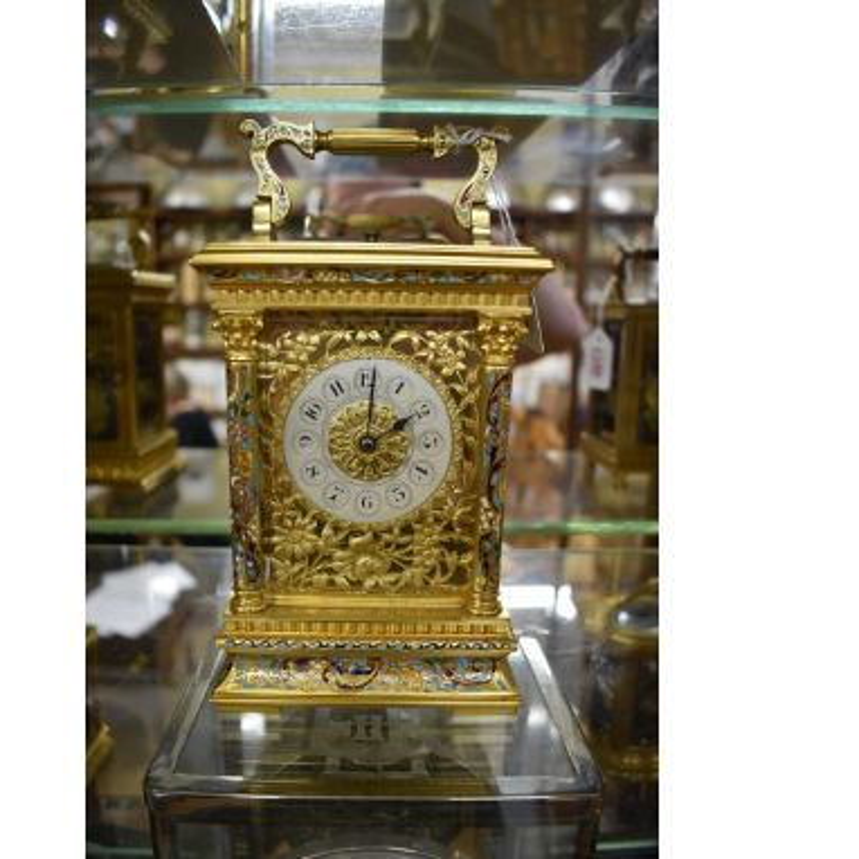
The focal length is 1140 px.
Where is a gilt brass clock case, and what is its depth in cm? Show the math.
Location: (349, 558)
Edge pixels: (363, 131), (367, 702)
Span in pixels = sqrt((367 - 363)^2 + (702 - 131)^2) = 571 px
Physical span ≈ 19.2 cm
Depth = focal length * physical span / span in pixels = 1140 * 19.2 / 571 = 38.3 cm
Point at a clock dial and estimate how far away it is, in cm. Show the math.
Location: (367, 439)
Edge pixels: (286, 457), (448, 423)
Span in pixels = sqrt((448 - 286)^2 + (457 - 423)^2) = 166 px
Physical span ≈ 5.5 cm
Depth = focal length * physical span / span in pixels = 1140 * 5.5 / 166 = 37.8 cm
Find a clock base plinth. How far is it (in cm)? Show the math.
Location: (369, 682)
Edge pixels: (221, 680), (516, 684)
Span in pixels = sqrt((516 - 221)^2 + (684 - 680)^2) = 295 px
Physical span ≈ 10.0 cm
Depth = focal length * physical span / span in pixels = 1140 * 10.0 / 295 = 38.6 cm
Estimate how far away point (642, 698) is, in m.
0.489
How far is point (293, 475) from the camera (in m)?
0.385
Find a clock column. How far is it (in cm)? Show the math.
Location: (243, 455)
Edge pixels: (239, 311), (248, 612)
Span in pixels = sqrt((248 - 239)^2 + (612 - 311)^2) = 301 px
Physical span ≈ 10.0 cm
Depth = focal length * physical span / span in pixels = 1140 * 10.0 / 301 = 37.9 cm
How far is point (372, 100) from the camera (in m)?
0.422
